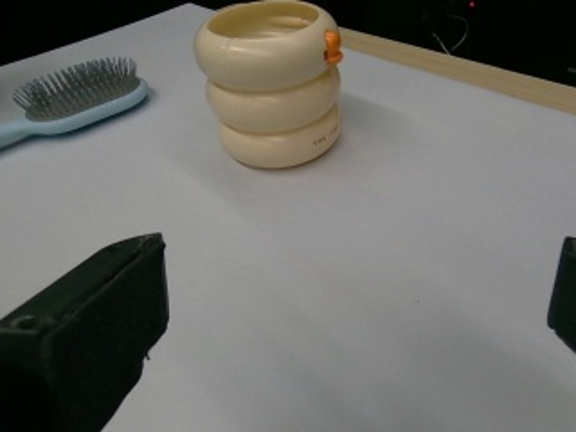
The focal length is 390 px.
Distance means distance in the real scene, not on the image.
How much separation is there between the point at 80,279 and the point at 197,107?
35.5 centimetres

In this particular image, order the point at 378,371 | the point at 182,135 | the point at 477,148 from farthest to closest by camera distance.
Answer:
the point at 182,135
the point at 477,148
the point at 378,371

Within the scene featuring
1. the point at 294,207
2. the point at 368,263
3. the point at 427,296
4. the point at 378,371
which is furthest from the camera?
the point at 294,207

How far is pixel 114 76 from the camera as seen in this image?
412 millimetres

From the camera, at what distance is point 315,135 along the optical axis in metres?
0.292

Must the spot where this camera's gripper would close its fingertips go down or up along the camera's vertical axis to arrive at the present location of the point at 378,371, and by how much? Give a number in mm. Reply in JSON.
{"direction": "down", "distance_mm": 68}

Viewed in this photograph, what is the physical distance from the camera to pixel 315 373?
0.189 meters

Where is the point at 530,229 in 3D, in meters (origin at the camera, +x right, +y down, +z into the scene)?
(0.151, 0.009, 0.232)

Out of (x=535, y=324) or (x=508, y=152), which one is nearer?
(x=535, y=324)

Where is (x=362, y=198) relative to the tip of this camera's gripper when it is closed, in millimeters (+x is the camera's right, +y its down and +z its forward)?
(36, -19, 162)

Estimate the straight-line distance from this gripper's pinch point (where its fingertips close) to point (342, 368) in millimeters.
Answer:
104

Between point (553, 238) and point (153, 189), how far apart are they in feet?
0.923

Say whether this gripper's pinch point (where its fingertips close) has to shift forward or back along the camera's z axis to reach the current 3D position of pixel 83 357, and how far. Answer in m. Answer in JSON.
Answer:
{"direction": "back", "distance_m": 0.047}

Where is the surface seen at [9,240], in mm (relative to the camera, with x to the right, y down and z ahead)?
(-196, 17, 292)

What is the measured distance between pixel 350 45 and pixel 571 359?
462mm

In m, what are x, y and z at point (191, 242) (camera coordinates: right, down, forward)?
(-0.063, 0.017, 0.266)

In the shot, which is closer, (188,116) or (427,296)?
(427,296)

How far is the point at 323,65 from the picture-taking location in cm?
26.1

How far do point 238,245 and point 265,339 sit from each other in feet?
0.234

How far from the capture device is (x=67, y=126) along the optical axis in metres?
0.382

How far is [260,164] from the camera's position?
303mm

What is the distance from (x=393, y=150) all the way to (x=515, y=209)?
0.103 m

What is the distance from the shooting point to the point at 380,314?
0.207m

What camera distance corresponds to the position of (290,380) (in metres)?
0.189

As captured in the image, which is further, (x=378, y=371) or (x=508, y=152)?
(x=508, y=152)

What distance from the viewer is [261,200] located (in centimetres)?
28.6

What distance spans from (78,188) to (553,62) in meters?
1.583
